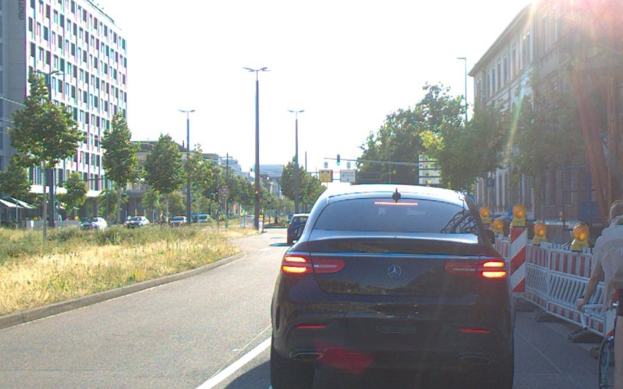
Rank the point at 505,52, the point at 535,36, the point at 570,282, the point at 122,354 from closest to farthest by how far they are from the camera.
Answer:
the point at 122,354 → the point at 570,282 → the point at 535,36 → the point at 505,52

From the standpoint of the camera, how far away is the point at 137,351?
10200mm

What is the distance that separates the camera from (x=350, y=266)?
7032 mm

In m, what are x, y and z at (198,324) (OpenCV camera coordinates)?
(-1.48, 1.64, 12.56)

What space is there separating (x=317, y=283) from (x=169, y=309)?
793 cm

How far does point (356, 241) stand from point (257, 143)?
67649mm

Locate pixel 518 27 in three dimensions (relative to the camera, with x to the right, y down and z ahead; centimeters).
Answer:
(1215, -940, 5424)

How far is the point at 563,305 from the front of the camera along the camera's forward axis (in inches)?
496

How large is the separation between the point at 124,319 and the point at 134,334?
5.72ft

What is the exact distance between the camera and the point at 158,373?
8.95m

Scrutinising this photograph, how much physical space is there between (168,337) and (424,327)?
17.0 ft

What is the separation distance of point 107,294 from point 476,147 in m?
30.4

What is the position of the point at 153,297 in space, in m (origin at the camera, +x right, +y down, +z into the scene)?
(-2.70, 1.70, 16.46)

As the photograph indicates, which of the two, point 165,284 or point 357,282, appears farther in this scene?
point 165,284

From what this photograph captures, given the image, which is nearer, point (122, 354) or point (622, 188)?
point (122, 354)

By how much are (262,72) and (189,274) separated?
54797 mm

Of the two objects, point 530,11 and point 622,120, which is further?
point 530,11

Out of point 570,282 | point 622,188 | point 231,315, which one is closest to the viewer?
point 570,282

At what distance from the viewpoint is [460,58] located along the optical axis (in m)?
54.5

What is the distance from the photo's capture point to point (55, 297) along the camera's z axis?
571 inches

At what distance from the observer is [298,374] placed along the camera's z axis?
25.1ft

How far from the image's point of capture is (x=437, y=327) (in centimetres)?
690

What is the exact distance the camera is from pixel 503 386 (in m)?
7.56
